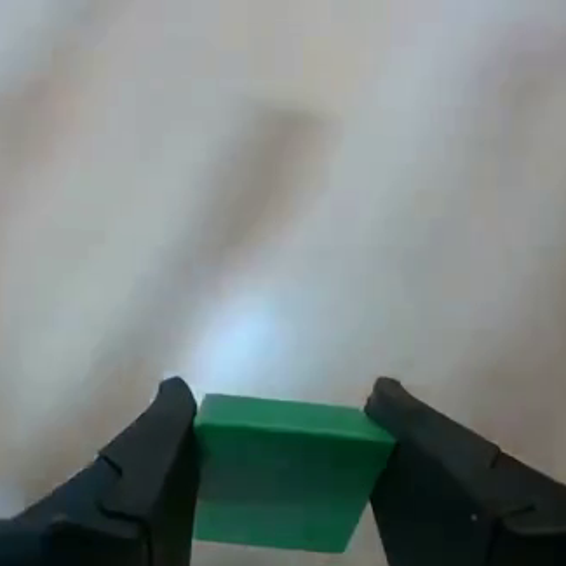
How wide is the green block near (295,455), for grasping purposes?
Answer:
about 2.8 cm
